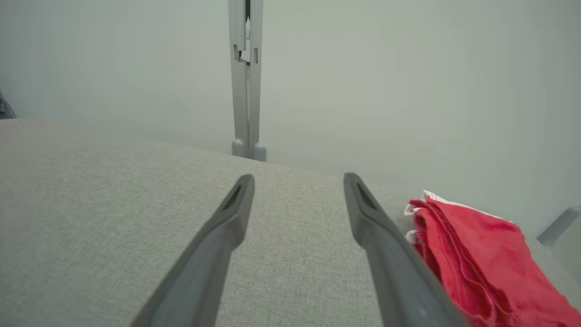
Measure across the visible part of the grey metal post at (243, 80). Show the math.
True size ≈ 7.9 cm
Edge pixels: (231, 81), (260, 80)
Size in pixels = √((260 - 231)² + (81 - 80)²) = 29 px
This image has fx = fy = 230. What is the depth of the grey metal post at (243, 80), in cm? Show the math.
Distance from the camera = focal length × true size / size in pixels = 230 × 7.9 / 29 = 62.7 cm
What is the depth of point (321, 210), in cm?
29.3
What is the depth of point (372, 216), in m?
0.081
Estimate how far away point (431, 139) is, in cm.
57.2
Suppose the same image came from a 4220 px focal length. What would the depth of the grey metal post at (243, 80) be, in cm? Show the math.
Distance from the camera = focal length × true size / size in pixels = 4220 × 7.9 / 29 = 1149.6 cm
